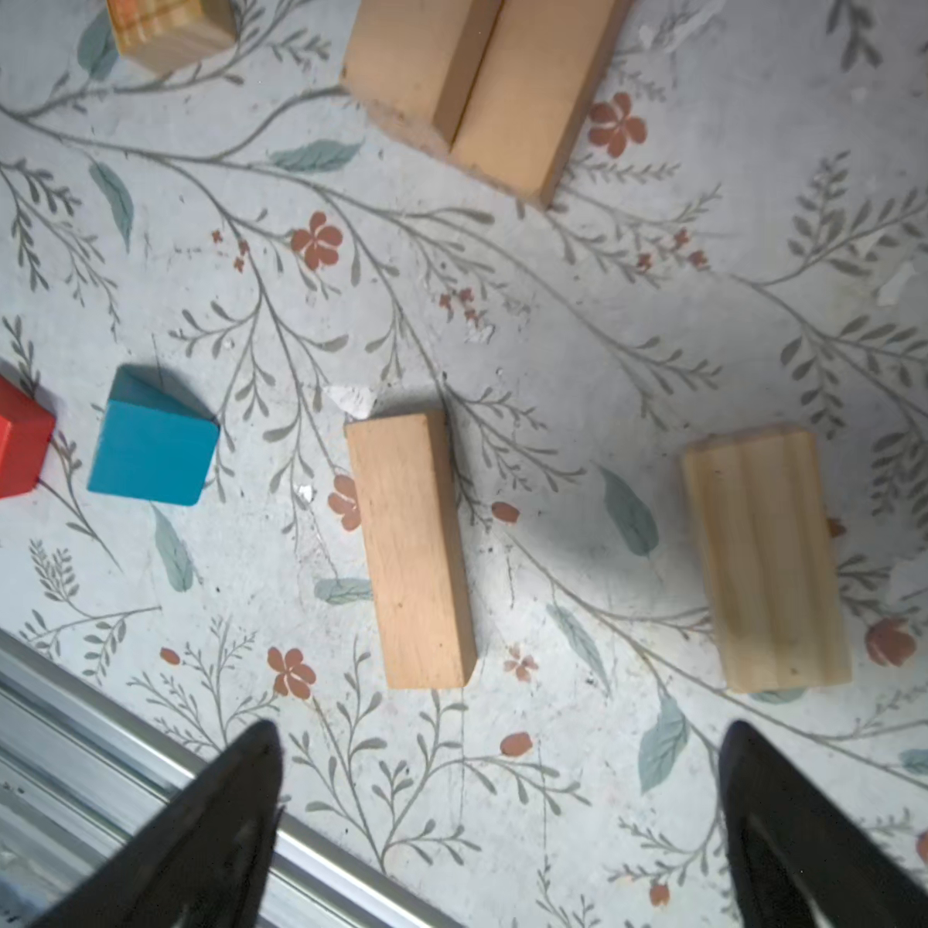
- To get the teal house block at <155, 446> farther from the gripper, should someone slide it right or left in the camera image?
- Left
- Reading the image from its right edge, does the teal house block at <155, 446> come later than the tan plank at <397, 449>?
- Yes
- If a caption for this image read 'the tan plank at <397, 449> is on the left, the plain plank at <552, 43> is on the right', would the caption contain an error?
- No
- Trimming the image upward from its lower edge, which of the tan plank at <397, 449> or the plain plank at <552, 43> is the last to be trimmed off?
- The plain plank
